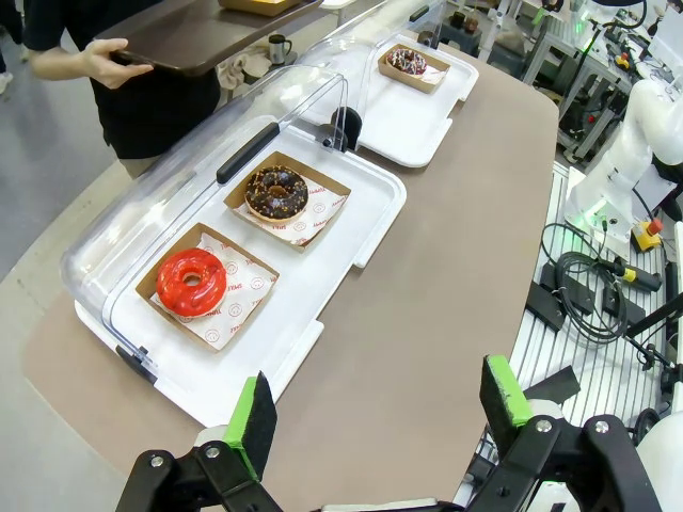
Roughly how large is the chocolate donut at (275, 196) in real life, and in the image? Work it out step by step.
True span ≈ 9.1 cm
Opposite edges: (245, 194), (307, 194)
Span in pixels = 307 - 245 = 62 px
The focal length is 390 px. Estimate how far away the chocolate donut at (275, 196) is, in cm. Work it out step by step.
Depth = focal length × true span / span in pixels = 390 × 9.1 / 62 = 57.2 cm
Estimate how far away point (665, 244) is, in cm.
197.1
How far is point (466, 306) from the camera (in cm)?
53.8
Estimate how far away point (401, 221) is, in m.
0.595
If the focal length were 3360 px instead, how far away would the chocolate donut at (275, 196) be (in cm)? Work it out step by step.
Depth = focal length × true span / span in pixels = 3360 × 9.1 / 62 = 493.2 cm
